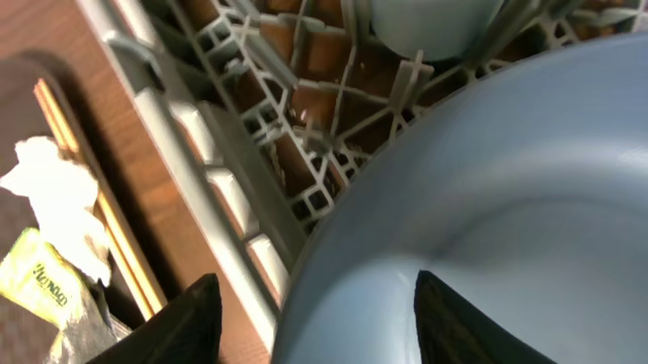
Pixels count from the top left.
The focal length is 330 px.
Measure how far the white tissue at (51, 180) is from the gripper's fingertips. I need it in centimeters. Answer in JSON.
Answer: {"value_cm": 25.8}
